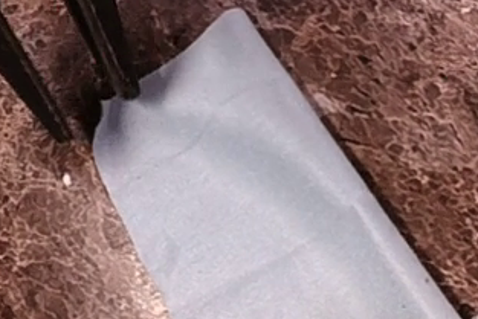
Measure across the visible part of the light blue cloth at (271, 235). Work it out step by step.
Real span ~ 6.8 cm
Edge pixels: (170, 308), (358, 175)
Span in pixels = sqrt((358 - 170)**2 + (308 - 175)**2) = 230 px
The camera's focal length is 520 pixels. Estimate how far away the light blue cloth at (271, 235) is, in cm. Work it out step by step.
Depth = focal length * real span / span in pixels = 520 * 6.8 / 230 = 15.4 cm
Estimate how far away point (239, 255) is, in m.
0.150
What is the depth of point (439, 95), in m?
0.165
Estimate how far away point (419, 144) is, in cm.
15.8
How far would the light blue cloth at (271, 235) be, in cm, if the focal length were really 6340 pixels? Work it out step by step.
Depth = focal length * real span / span in pixels = 6340 * 6.8 / 230 = 187.4 cm
